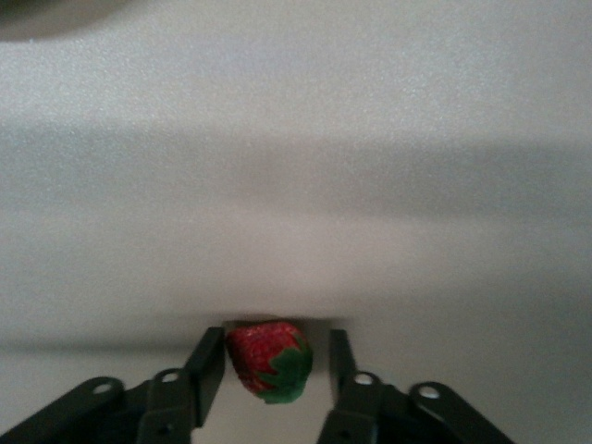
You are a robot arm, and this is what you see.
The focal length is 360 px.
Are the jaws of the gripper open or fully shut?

The jaws of the gripper are open, with a gap between them.

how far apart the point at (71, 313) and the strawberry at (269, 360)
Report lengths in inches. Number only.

3.5

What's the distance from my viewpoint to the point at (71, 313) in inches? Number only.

6.0

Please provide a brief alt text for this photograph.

A strawberry sits between the black fingers of a gripper against a plain, pale surface.

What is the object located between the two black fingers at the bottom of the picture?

A red and green strawberry

